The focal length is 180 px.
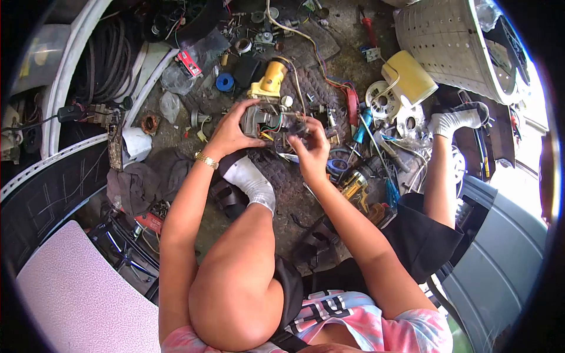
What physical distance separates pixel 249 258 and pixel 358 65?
0.558m

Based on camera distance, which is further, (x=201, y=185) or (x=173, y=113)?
(x=173, y=113)

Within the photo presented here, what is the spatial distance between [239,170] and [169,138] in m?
0.312

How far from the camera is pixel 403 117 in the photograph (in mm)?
448

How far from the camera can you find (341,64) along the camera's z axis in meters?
0.431

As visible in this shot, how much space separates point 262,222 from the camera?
13.74 inches

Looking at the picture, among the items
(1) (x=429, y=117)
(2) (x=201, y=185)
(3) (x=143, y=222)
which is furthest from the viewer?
(3) (x=143, y=222)

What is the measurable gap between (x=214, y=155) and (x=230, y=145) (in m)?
0.040

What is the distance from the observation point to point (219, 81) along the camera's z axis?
1.467 feet

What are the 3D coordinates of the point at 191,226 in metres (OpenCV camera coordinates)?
(-0.162, 0.095, 0.315)

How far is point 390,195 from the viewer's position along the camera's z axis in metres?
0.544

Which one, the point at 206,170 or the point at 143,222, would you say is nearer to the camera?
the point at 206,170

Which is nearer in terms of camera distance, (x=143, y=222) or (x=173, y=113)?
(x=173, y=113)

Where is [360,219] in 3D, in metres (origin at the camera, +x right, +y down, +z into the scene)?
(0.169, 0.085, 0.331)

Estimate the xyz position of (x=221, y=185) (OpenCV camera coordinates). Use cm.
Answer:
(-16.5, 2.6, 54.0)

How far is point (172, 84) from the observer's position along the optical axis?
1.536ft

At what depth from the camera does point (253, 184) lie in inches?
19.10

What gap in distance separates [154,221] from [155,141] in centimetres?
29.9

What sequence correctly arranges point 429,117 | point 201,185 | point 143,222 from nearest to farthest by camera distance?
point 201,185
point 429,117
point 143,222

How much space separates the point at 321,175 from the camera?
1.160ft

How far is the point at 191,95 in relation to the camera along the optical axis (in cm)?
49.2

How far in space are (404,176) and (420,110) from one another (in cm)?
24.5

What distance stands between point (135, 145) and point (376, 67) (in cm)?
79.9
